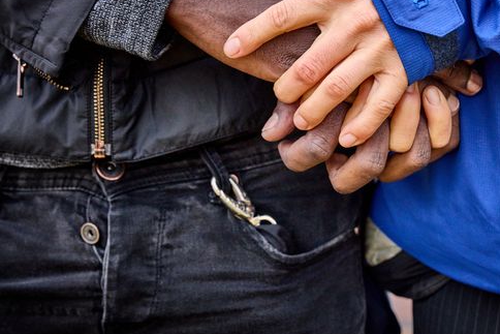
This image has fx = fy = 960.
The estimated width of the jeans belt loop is 1.4 cm.
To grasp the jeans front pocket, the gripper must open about 11.1 cm.
